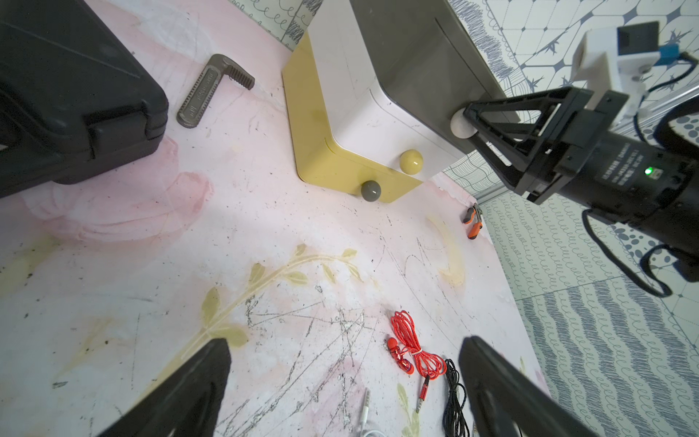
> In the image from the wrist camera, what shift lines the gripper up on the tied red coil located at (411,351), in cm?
right by 8.6 cm and down by 20.3 cm
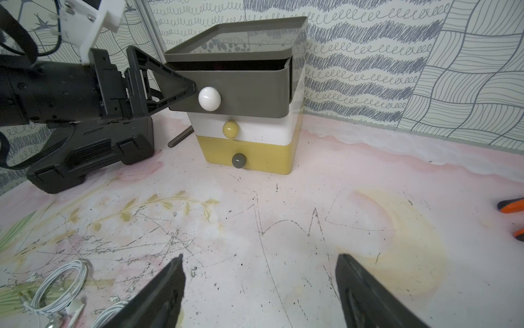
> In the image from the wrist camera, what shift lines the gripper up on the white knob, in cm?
left by 7.4 cm and up by 4.4 cm
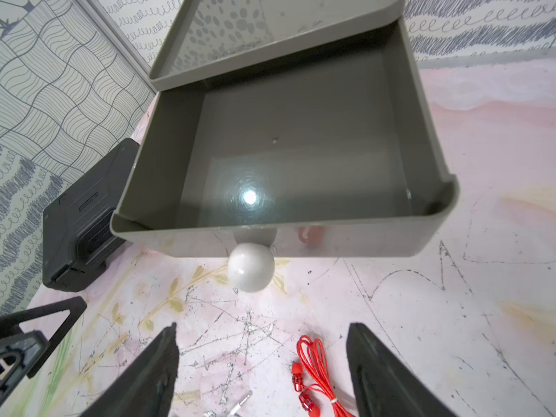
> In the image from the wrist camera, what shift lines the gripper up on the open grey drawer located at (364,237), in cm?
right by 5.0 cm and up by 2.3 cm
